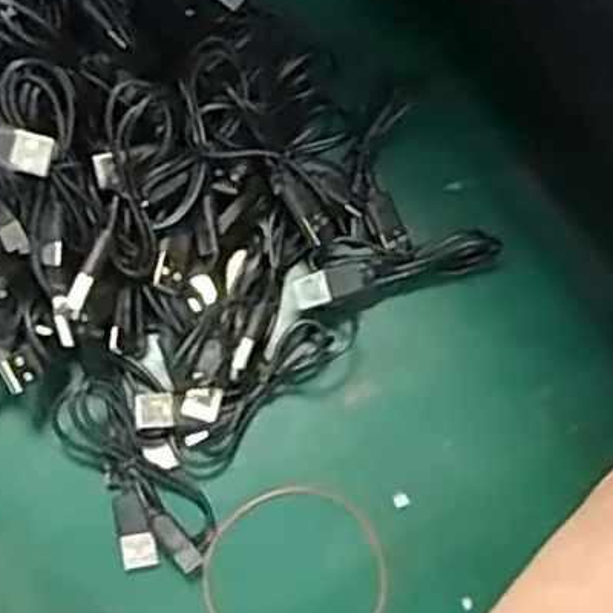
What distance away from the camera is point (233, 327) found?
0.352 metres

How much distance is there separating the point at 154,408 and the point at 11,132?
0.109 metres

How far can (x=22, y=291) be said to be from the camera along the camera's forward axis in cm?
33.6

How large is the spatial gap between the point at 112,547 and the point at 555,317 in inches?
7.65

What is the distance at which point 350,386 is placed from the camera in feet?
1.223

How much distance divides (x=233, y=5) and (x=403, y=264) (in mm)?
137

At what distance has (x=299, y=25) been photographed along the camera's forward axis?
1.293 feet

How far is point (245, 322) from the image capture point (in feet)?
1.162

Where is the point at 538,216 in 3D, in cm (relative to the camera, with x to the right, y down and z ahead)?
(9.6, -3.7, 39.4)

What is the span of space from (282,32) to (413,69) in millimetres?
56

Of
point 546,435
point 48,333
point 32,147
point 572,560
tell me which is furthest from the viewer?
point 546,435

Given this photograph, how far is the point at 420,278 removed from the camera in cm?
38.1

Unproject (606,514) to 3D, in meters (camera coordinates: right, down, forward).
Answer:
(0.081, 0.056, 0.259)

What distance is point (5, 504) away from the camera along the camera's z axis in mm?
349

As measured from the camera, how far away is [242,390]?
1.181 feet

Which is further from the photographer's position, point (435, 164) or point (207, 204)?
point (435, 164)

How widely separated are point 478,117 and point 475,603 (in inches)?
7.58

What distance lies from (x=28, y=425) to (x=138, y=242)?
0.081 m

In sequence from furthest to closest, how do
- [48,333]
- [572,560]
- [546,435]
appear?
1. [546,435]
2. [48,333]
3. [572,560]

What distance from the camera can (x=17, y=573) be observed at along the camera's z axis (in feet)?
1.123

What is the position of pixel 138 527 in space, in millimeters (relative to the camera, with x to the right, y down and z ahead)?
(-61, 80, 345)

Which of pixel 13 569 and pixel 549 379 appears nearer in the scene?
pixel 13 569

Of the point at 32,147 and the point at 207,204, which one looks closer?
the point at 32,147
